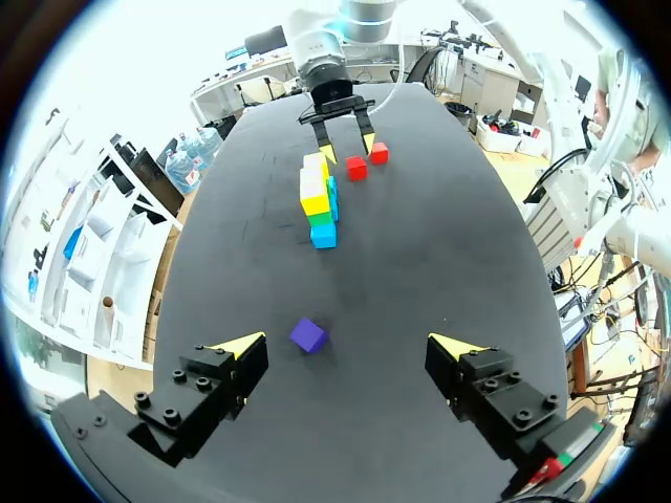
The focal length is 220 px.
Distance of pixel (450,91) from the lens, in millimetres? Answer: about 2092 millimetres
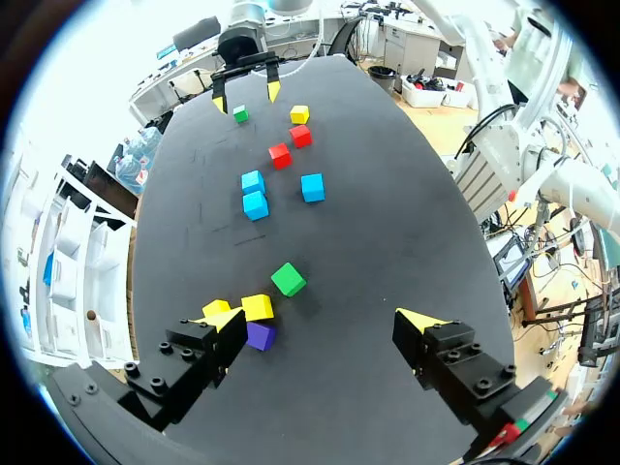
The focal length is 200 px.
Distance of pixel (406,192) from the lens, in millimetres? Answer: about 305 millimetres
